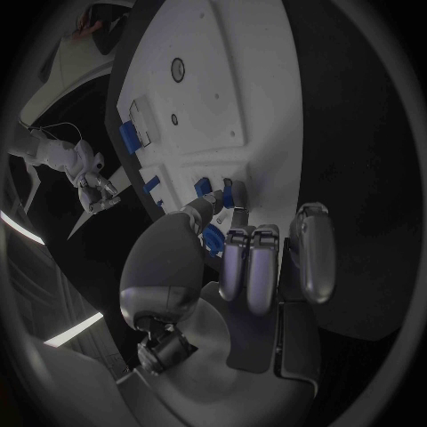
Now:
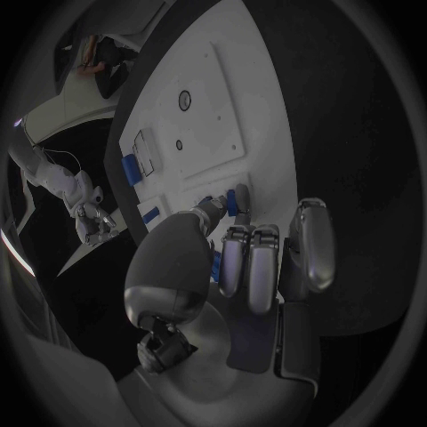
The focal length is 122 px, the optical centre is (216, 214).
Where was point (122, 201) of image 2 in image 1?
[124, 162]
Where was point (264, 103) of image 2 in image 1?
[275, 86]
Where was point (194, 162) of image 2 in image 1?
[190, 140]
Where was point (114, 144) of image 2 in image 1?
[112, 108]
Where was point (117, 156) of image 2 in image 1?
[116, 120]
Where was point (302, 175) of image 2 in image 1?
[308, 181]
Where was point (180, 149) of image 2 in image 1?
[175, 123]
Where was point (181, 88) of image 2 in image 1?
[174, 55]
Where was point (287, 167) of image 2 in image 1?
[292, 169]
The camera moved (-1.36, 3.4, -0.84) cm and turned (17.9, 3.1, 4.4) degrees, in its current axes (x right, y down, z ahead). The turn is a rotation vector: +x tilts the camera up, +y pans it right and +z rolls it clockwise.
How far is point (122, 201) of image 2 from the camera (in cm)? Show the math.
In image 1: (124, 162)
Lens distortion: too large to triangulate
Estimated depth ≈ 48.7 cm
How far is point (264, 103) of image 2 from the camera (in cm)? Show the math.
In image 1: (275, 86)
Lens distortion: too large to triangulate
Estimated depth ≈ 10.0 cm
